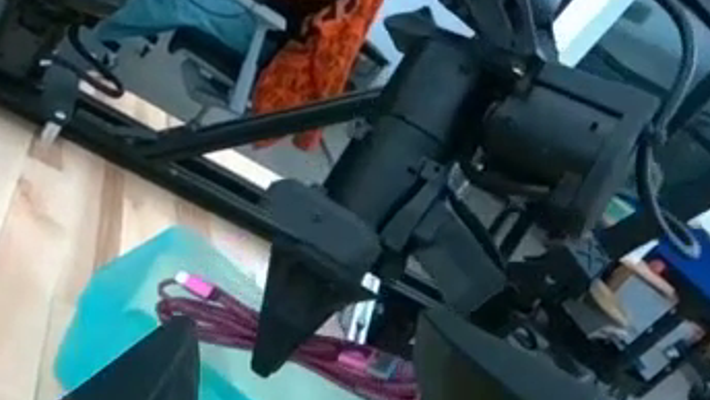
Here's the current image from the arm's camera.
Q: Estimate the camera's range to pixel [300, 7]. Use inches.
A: Approximately 90.0 inches.
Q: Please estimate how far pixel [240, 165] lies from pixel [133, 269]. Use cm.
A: 42.4 centimetres or so.
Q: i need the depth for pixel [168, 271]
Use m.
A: Somewhere near 0.397 metres.
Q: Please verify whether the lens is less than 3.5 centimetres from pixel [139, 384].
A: No.
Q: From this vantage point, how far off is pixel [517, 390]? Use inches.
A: Its depth is about 3.1 inches.
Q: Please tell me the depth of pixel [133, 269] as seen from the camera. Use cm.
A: The camera is 36.0 centimetres from pixel [133, 269].
